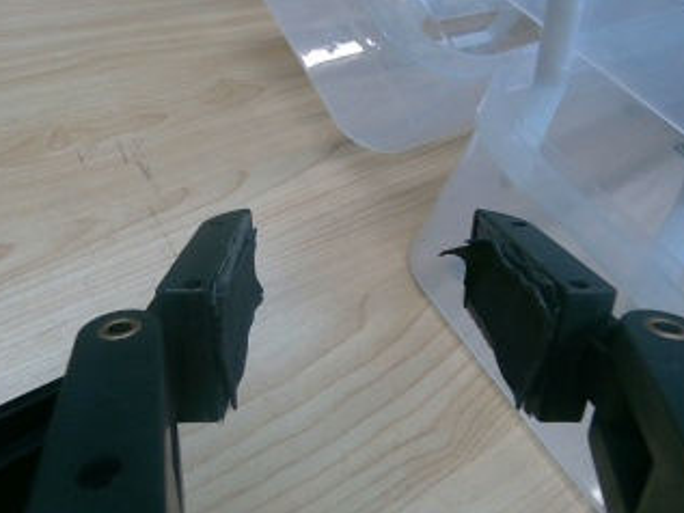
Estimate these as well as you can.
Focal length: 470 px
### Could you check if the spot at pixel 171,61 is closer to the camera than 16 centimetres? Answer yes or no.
No.

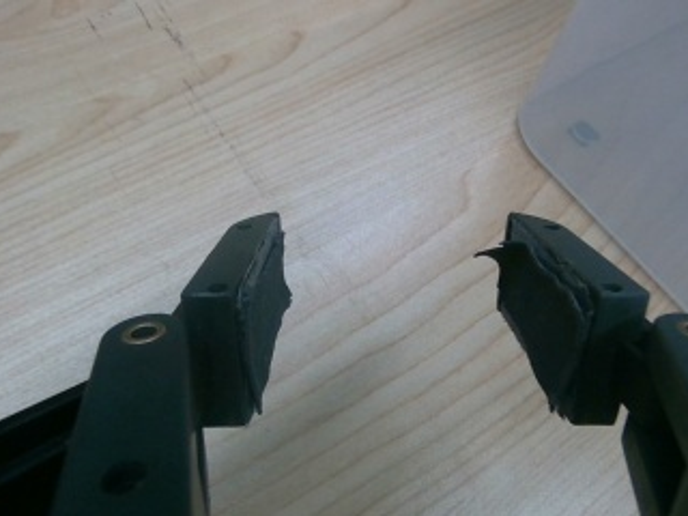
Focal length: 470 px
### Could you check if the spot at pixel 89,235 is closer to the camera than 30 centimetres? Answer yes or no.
Yes.

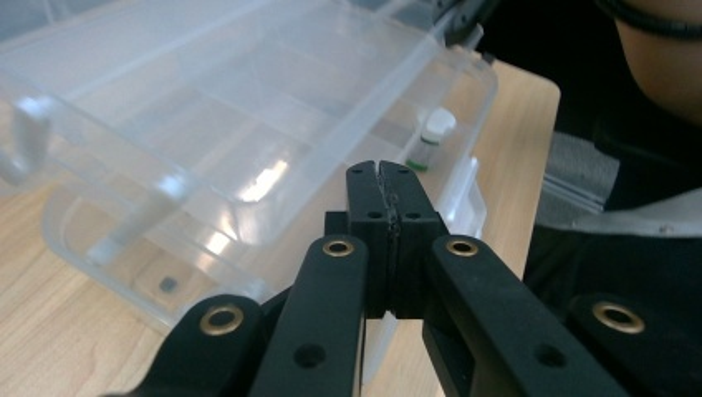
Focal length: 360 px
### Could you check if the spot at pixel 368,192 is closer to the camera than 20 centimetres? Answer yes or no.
Yes.

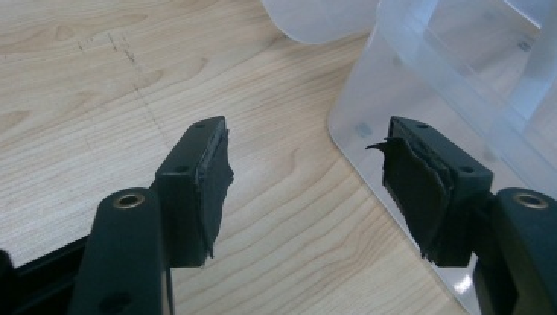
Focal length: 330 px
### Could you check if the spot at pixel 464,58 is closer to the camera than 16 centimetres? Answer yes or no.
No.

